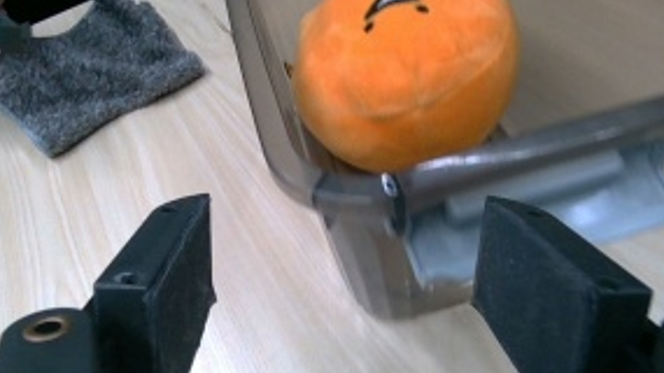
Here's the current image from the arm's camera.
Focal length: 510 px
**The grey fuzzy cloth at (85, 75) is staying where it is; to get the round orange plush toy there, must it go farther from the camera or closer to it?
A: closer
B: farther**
B

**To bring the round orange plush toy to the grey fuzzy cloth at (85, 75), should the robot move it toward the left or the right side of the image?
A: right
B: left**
B

